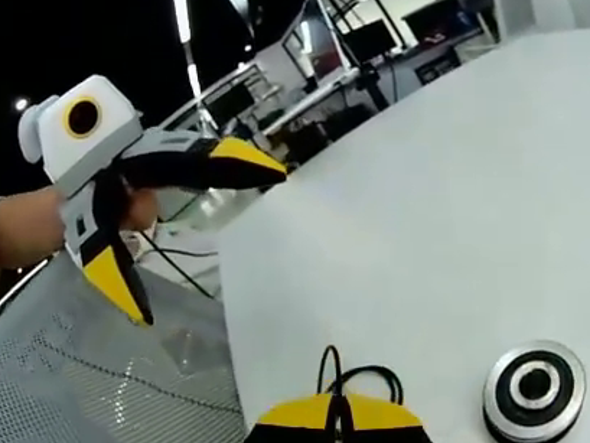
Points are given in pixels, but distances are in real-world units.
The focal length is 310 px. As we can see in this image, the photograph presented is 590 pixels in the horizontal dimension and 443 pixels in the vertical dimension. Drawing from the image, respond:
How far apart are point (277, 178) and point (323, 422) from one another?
120mm

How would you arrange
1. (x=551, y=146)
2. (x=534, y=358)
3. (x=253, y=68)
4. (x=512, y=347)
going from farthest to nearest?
(x=253, y=68), (x=551, y=146), (x=512, y=347), (x=534, y=358)

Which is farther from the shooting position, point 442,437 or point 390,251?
point 390,251

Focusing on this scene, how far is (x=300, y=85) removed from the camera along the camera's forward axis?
4637mm

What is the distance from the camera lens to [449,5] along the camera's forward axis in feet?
6.975

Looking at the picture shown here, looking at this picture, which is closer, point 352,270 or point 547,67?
point 352,270

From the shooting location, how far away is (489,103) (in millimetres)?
351

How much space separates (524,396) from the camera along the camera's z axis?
71 mm

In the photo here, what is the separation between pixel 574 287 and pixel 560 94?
32.1 cm

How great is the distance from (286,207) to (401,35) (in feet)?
12.803

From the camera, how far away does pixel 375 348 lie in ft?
0.518

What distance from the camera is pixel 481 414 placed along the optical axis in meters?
0.090

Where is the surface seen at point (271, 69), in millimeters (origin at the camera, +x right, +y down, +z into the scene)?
(-445, -2480, 4579)

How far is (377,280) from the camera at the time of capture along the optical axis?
20.6cm

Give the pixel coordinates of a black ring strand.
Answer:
(359, 378)

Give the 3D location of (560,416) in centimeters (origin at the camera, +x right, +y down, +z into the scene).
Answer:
(8.5, 6.4, 5.6)

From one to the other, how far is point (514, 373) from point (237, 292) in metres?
0.283

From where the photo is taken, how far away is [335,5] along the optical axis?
3657 mm
